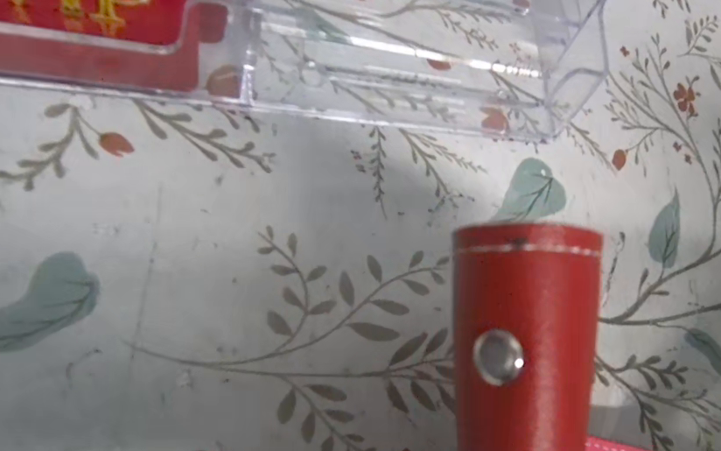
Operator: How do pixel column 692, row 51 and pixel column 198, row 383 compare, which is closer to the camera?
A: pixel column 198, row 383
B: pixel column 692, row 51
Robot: A
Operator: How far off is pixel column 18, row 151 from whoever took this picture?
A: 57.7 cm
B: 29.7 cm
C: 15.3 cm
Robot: C
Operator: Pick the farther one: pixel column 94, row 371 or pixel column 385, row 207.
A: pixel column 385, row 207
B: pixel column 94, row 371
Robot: A
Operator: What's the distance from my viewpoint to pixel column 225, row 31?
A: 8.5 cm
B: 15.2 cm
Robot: B
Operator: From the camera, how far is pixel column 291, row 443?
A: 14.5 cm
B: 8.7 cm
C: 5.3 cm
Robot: A
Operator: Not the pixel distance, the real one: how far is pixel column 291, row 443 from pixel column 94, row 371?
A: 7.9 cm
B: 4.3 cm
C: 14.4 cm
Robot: B
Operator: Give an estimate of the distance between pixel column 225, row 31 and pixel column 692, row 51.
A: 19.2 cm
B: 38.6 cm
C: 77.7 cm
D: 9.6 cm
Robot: A
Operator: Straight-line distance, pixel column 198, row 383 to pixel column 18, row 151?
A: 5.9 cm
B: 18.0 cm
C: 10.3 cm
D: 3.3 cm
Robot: A
